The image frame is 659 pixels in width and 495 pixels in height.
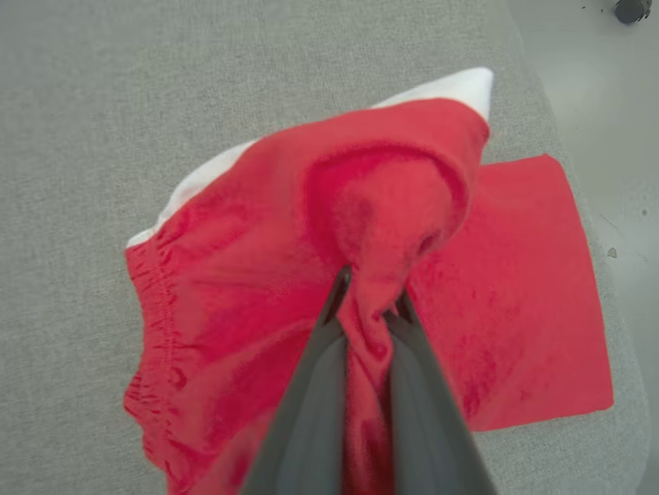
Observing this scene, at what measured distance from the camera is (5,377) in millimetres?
193

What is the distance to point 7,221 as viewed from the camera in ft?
0.67

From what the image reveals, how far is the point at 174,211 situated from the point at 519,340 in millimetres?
202

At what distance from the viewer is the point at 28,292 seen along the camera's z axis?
198 millimetres

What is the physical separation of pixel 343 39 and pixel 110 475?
11.66 inches

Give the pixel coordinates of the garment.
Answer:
(299,274)

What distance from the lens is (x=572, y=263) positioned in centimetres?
18.5

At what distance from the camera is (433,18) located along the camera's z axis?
232 millimetres

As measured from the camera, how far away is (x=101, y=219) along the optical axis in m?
0.20

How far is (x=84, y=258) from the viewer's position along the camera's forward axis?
20.0 cm

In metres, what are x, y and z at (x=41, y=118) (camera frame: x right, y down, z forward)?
(-0.178, -0.080, 0.215)

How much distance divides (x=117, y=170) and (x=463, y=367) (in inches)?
8.97

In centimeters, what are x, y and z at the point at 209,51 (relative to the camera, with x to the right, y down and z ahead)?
(-7.7, -12.6, 22.1)

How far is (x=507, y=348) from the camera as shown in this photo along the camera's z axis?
6.87 inches

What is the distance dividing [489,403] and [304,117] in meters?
0.20
